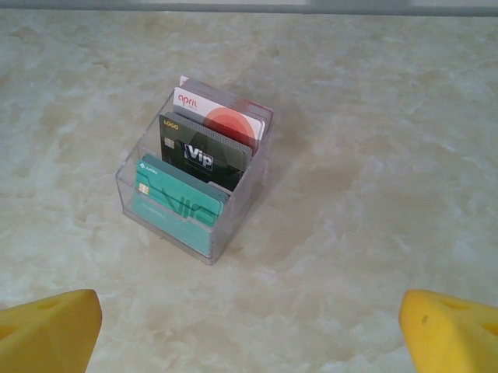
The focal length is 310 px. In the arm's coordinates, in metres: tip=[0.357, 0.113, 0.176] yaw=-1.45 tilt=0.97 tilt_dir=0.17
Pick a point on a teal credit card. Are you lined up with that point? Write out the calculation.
Teal credit card: pixel (177, 202)
Spot straight below the gripper: (266, 339)
Gap right in the picture ≈ -0.070 m
Gap up in the picture ≈ 0.102 m
Picture right, in the arm's axes = (cos(yaw), sin(yaw)) = (cos(-1.45), sin(-1.45)) = (0.121, -0.993)
Picture up, in the arm's axes = (-sin(yaw), cos(yaw)) = (0.993, 0.121)
Move = gap right × picture right + gap up × picture up = -0.070 × (0.121, -0.993) + 0.102 × (0.993, 0.121) = (0.093, 0.082) m
Target = tip + move = (0.357, 0.113) + (0.093, 0.082) = (0.450, 0.195) m
Distance to move = √(0.093² + 0.082²) = 0.124 m
Lined up (within 0.02 m)? 0.124 ≥ 0.02, so no
